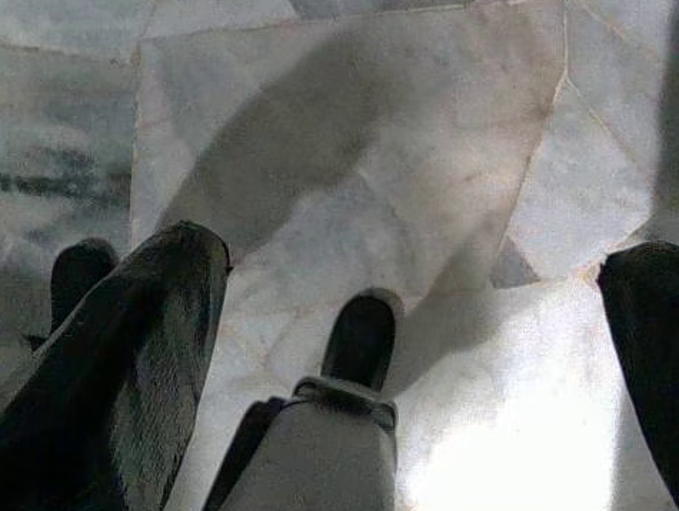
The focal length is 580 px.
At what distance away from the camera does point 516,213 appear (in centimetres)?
62.6

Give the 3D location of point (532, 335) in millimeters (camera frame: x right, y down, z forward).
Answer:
(213, 88, 632)

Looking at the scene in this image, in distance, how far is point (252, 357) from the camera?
64.7 cm

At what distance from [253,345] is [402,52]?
360 millimetres

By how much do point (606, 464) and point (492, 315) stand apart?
0.674 feet

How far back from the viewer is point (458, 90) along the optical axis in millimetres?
620

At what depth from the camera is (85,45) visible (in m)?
0.637

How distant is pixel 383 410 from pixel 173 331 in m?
0.351

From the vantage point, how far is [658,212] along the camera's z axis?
61.7cm

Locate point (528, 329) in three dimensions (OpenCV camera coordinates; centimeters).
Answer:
(20.8, 8.2, 63.2)

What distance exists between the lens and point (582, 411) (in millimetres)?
630

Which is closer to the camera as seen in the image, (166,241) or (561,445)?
(166,241)

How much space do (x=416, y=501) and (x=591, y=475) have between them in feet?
0.635

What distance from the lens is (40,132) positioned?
64.2 centimetres

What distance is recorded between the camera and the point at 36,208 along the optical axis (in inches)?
25.42

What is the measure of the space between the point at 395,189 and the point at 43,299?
0.406 m

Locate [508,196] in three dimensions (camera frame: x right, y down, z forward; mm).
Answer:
(185, -64, 625)

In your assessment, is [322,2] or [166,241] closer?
[166,241]

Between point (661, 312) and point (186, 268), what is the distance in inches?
2.63

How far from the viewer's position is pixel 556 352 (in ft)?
2.069

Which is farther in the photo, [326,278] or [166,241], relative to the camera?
[326,278]
